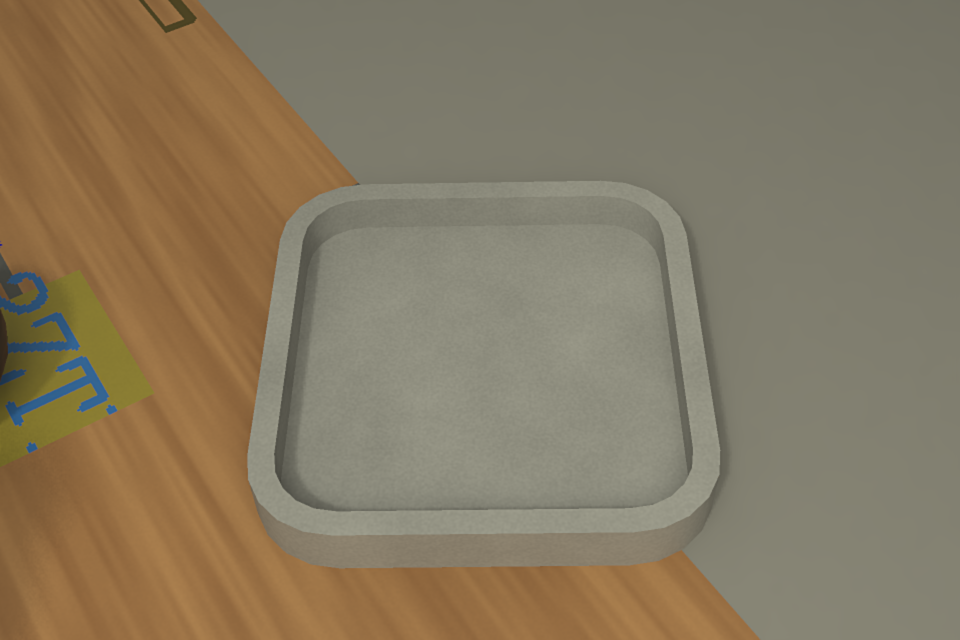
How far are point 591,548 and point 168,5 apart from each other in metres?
0.23

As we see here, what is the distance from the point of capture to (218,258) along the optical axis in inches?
12.12

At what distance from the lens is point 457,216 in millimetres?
307

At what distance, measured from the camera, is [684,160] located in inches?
12.95

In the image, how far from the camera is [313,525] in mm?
241

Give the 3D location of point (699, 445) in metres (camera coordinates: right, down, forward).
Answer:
(0.045, 0.026, 0.252)

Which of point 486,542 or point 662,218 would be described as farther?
point 662,218

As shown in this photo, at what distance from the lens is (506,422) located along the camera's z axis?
26.9cm

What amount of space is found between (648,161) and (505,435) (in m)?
0.10

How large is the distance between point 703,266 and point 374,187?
0.275 feet

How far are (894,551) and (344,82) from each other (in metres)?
0.20

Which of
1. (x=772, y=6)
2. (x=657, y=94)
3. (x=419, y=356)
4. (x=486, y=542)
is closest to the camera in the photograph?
(x=486, y=542)

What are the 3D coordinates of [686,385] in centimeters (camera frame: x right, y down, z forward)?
(4.4, 1.4, 26.2)

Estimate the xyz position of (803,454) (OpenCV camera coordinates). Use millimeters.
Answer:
(70, 29, 266)

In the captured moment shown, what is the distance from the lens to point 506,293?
29.4 centimetres

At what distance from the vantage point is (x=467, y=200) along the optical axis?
0.30m

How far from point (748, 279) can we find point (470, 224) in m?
0.07

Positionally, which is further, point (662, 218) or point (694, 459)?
point (662, 218)

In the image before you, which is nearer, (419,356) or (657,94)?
(419,356)

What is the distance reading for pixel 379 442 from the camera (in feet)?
0.87

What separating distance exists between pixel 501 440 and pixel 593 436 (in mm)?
20

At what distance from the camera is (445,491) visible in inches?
10.13

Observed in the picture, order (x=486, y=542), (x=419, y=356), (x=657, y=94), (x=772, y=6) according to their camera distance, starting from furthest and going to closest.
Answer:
1. (x=772, y=6)
2. (x=657, y=94)
3. (x=419, y=356)
4. (x=486, y=542)
